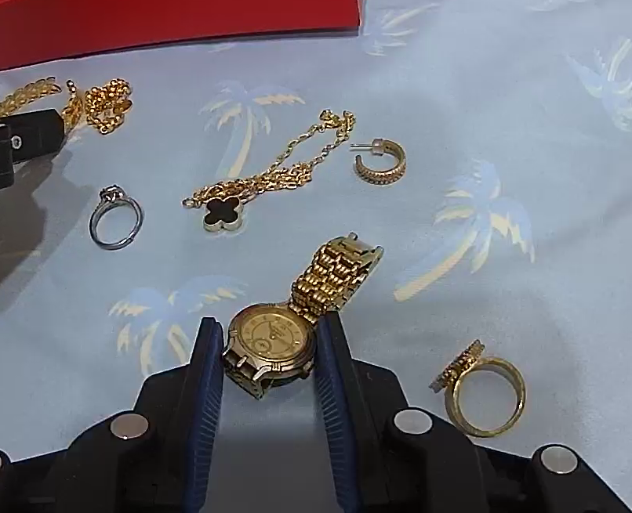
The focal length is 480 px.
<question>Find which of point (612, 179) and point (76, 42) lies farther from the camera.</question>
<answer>It would be point (76, 42).</answer>
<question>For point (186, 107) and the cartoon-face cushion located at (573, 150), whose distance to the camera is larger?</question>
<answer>I can't see the cartoon-face cushion here.</answer>
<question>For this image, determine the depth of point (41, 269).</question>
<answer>Somewhere near 6.0 inches.</answer>
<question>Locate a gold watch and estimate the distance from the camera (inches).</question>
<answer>(273, 340), 4.9 inches</answer>
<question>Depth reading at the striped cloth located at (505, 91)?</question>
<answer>I can't answer that: there isn't a striped cloth in the photo.</answer>
